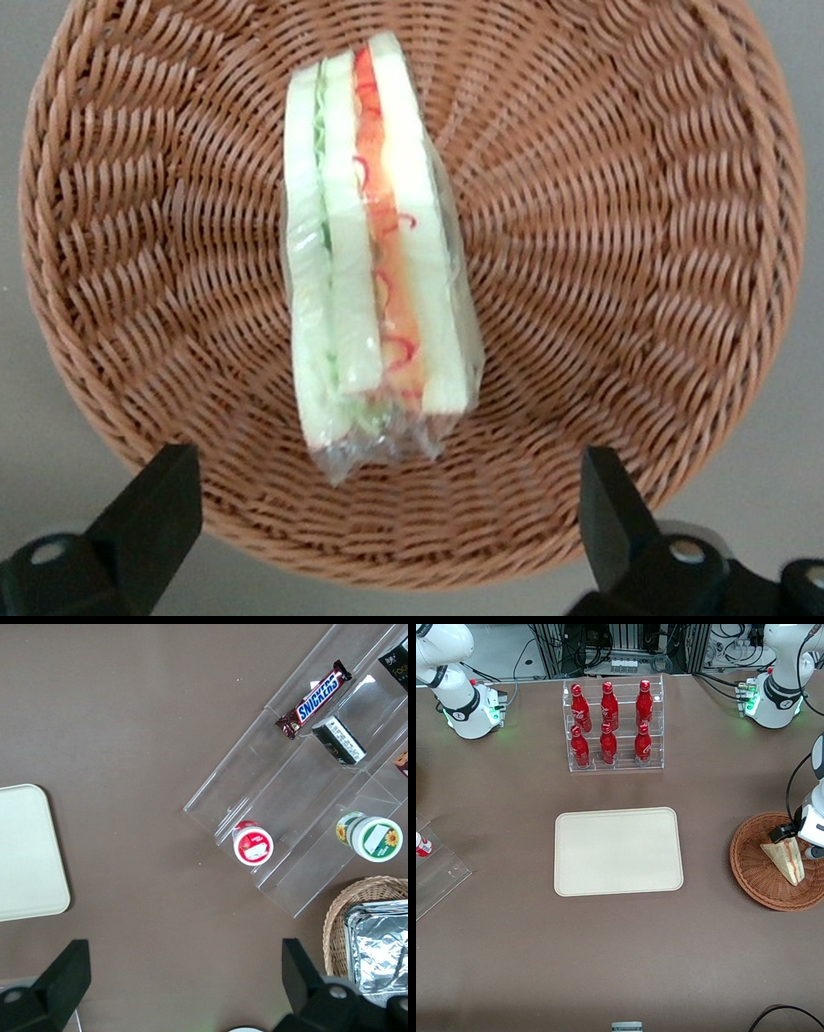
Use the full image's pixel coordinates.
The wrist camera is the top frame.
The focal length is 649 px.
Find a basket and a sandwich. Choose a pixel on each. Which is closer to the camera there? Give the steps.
Basket: pixel (623, 175), depth ≈ 27.5 cm
Sandwich: pixel (377, 267), depth ≈ 19.4 cm
Depths: 19.4 < 27.5
Closer to the camera: sandwich
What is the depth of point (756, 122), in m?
0.227
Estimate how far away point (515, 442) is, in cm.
30.2
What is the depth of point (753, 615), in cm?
9.7
